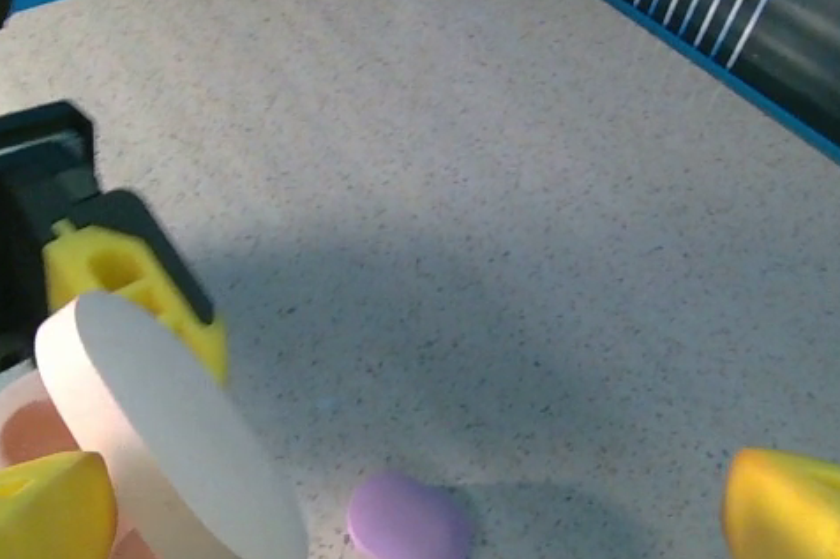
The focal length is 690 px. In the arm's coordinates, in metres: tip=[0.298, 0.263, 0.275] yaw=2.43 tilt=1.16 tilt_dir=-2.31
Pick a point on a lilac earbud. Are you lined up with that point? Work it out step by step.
Lilac earbud: at (408, 524)
Where the gripper would land if it went straight down: below the image
Error right in the image: about 0.012 m
Error up in the image: about 0.069 m
Image right, in the arm's axes = (cos(yaw), sin(yaw)) = (cos(2.43), sin(2.43)) = (-0.757, 0.653)
Image up, in the arm's axes = (-sin(yaw), cos(yaw)) = (-0.653, -0.757)
Move = error right * image right + error up * image up = 0.012 * (-0.757, 0.653) + 0.069 * (-0.653, -0.757) = (-0.054, -0.044) m
New position = tip + move = (0.298, 0.263) + (-0.054, -0.044) = (0.244, 0.219) m
Distance to move = sqrt((-0.054)^2 + (-0.044)^2) = 0.070 m
Lined up (within 0.02 m)? 0.070 >= 0.02, so no
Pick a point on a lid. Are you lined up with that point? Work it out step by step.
Lid: at (166, 455)
Where the gripper would land if it went straight down: below the image
Error right in the image: about -0.036 m
Error up in the image: about 0.006 m
Image right, in the arm's axes = (cos(yaw), sin(yaw)) = (cos(2.43), sin(2.43)) = (-0.757, 0.653)
Image up, in the arm's axes = (-sin(yaw), cos(yaw)) = (-0.653, -0.757)
Move = error right * image right + error up * image up = -0.036 * (-0.757, 0.653) + 0.006 * (-0.653, -0.757) = (0.023, -0.028) m
New position = tip + move = (0.298, 0.263) + (0.023, -0.028) = (0.321, 0.235) m
Distance to move = sqrt(0.023^2 + (-0.028)^2) = 0.036 m
Lined up (within 0.02 m)? 0.036 >= 0.02, so no
